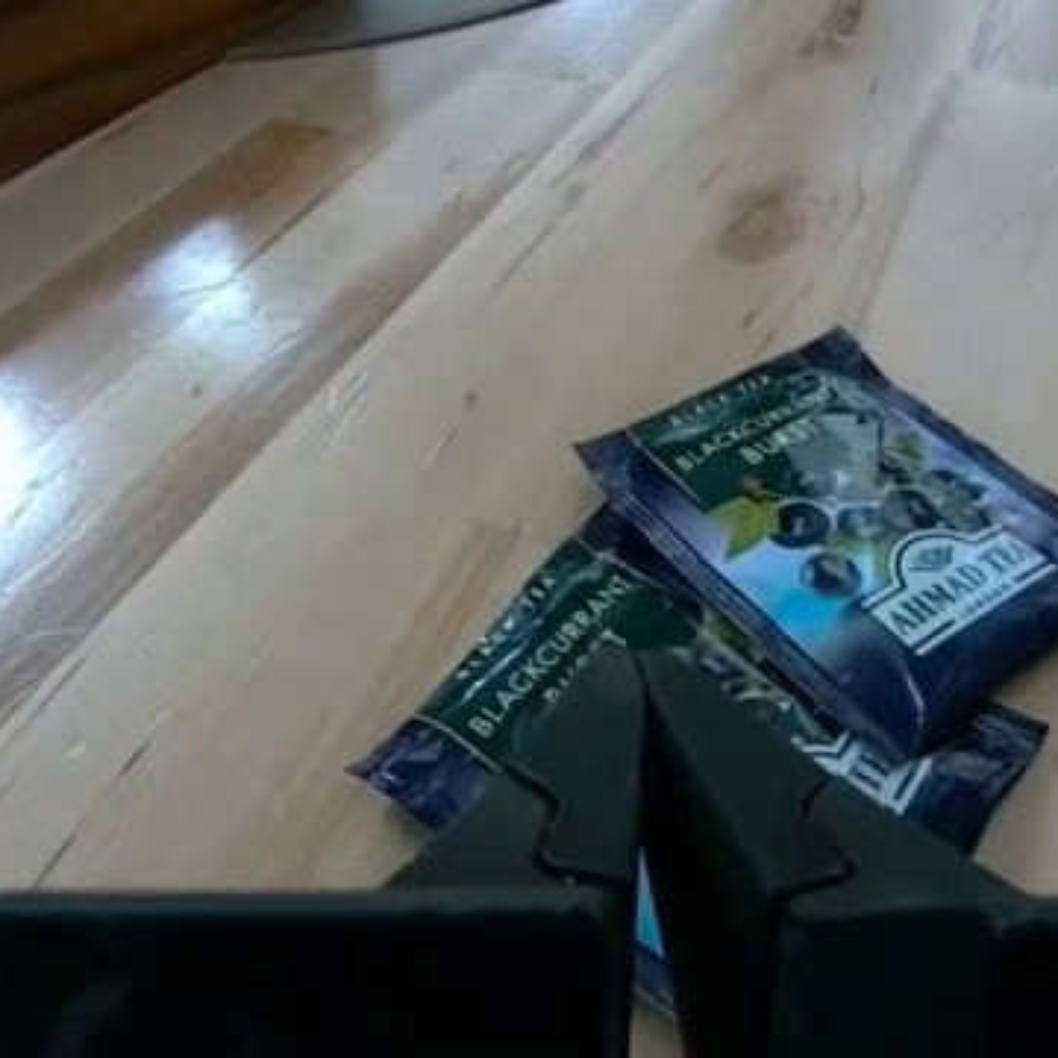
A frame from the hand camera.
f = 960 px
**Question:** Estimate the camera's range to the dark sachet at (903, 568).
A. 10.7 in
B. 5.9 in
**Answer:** B. 5.9 in

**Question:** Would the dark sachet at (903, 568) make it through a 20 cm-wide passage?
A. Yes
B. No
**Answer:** A. Yes

